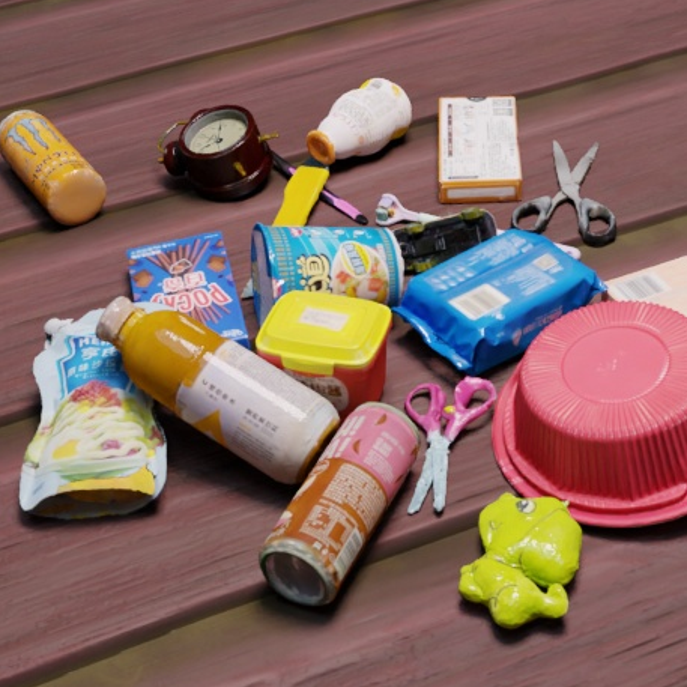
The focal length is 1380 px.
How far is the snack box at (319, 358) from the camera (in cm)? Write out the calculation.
Opposite edges: (255, 350), (386, 350)
Actual size ≈ 9.8 cm
Size in the image = 386 - 255 = 131 px
Distance = focal length × actual size / size in the image = 1380 × 9.8 / 131 = 103.2 cm
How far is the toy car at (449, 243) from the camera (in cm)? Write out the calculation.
Opposite edges: (400, 252), (494, 223)
Actual size ≈ 8.4 cm
Size in the image = √((494 - 400)² + (252 - 223)²) = 98 px
Distance = focal length × actual size / size in the image = 1380 × 8.4 / 98 = 118.3 cm
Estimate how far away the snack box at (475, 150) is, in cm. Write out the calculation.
Opposite edges: (479, 97), (479, 202)
Actual size ≈ 10.0 cm
Size in the image = 202 - 97 = 105 px
Distance = focal length × actual size / size in the image = 1380 × 10.0 / 105 = 131.4 cm
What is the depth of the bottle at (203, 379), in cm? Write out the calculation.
Opposite edges: (102, 311), (319, 451)
Actual size ≈ 18.7 cm
Size in the image = √((319 - 102)² + (451 - 311)²) = 258 px
Distance = focal length × actual size / size in the image = 1380 × 18.7 / 258 = 100.0 cm
